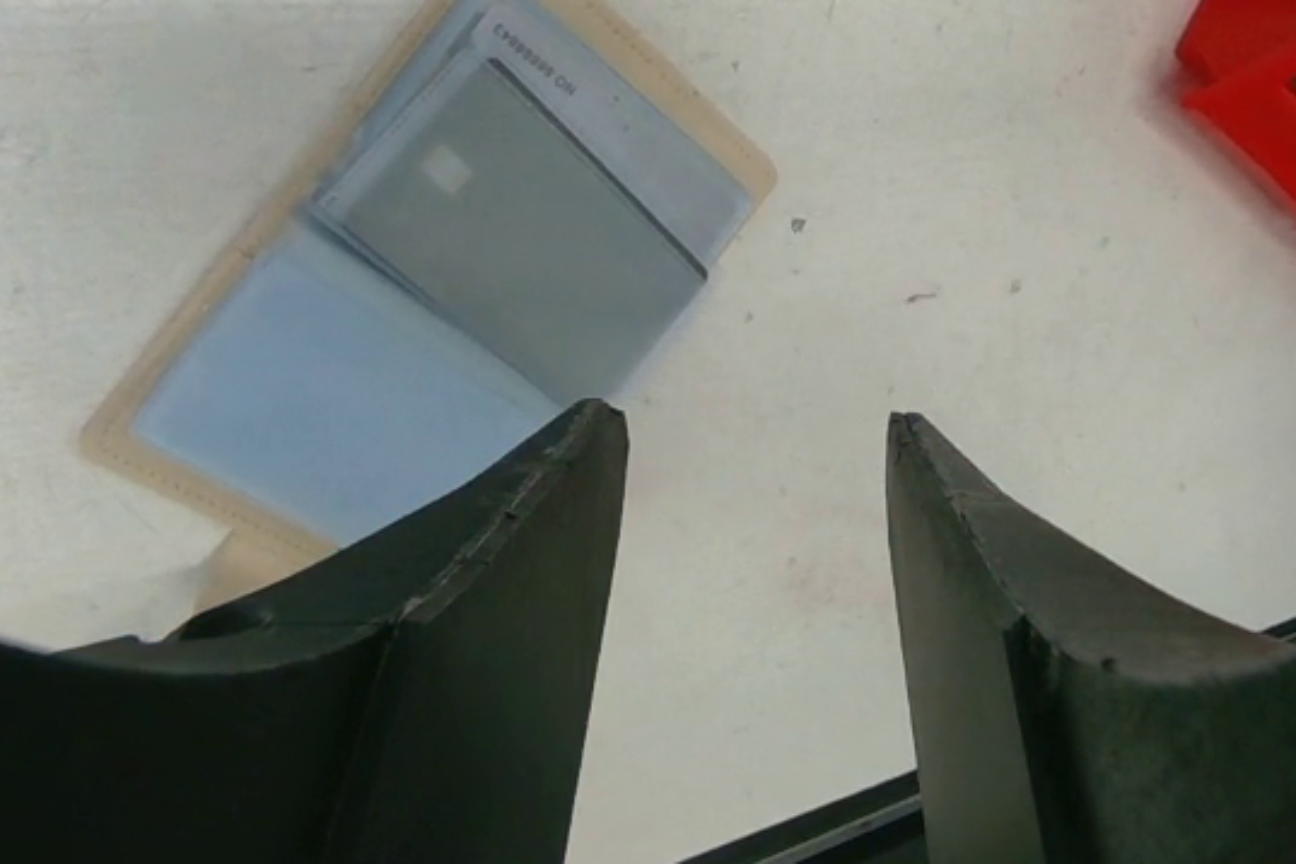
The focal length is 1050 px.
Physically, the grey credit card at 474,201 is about 90 mm in length.
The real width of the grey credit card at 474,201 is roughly 55 mm.
